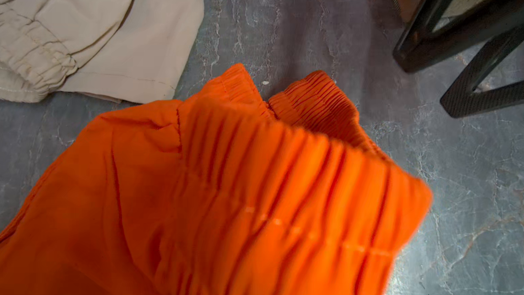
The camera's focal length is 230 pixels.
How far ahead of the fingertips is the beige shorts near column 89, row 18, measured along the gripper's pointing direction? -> It's 17.3cm.
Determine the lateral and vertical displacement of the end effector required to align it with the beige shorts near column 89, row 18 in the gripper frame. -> Aligning the claw with the beige shorts near column 89, row 18 in the tool frame takes 16.0cm to the left and 9.4cm up.
